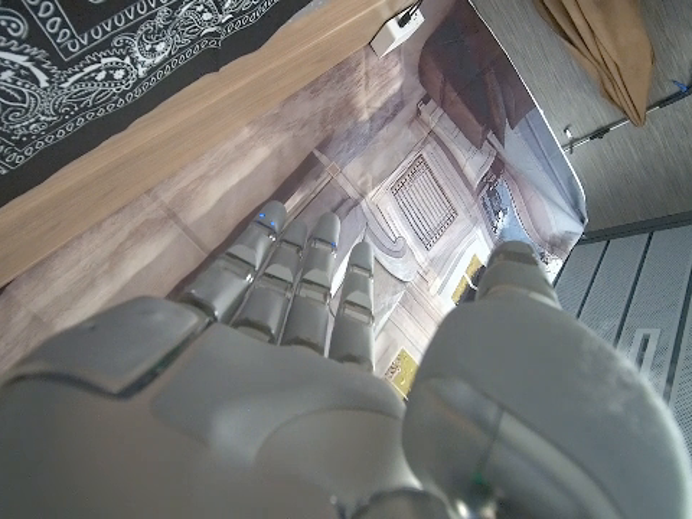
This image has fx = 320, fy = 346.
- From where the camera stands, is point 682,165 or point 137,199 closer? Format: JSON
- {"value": "point 137,199"}
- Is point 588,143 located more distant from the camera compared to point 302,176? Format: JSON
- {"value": true}
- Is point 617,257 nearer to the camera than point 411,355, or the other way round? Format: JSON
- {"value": "point 411,355"}
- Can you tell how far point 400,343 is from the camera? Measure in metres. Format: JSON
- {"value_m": 0.752}
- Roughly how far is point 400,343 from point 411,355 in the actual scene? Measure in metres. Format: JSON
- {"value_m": 0.038}
